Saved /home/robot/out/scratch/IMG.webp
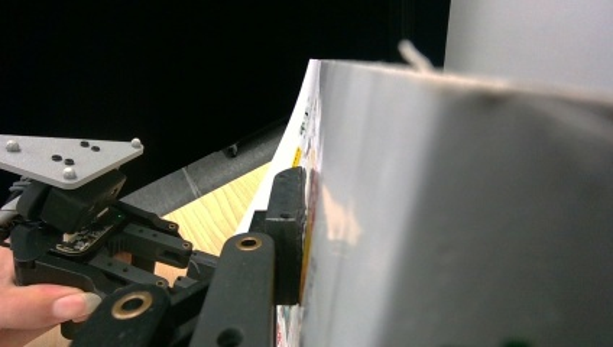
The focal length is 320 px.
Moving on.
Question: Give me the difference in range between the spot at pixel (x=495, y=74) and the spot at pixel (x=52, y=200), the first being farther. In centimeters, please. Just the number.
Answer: 126.5

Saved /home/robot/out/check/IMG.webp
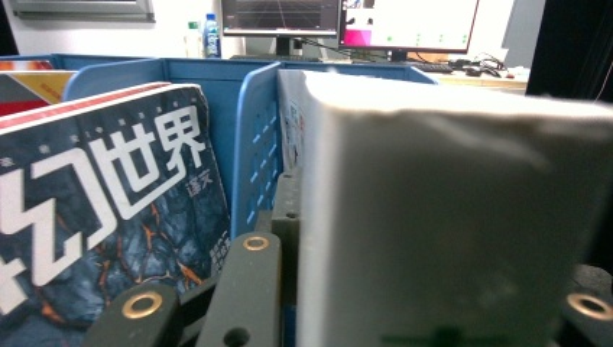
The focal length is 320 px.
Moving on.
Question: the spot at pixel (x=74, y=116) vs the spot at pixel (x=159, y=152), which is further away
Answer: spot at pixel (x=159, y=152)

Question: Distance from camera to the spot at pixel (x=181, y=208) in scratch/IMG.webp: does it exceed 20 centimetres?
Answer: Yes.

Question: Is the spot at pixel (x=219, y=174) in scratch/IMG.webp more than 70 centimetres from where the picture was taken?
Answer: Yes.

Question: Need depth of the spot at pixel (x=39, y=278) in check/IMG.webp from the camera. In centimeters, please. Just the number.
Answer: 10.9

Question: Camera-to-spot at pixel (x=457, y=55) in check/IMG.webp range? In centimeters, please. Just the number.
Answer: 151.4

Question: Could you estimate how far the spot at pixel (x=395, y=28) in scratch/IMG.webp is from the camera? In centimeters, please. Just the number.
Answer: 136.7

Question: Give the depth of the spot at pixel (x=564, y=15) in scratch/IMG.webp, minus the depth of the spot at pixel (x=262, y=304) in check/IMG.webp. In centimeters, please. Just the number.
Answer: 105.7

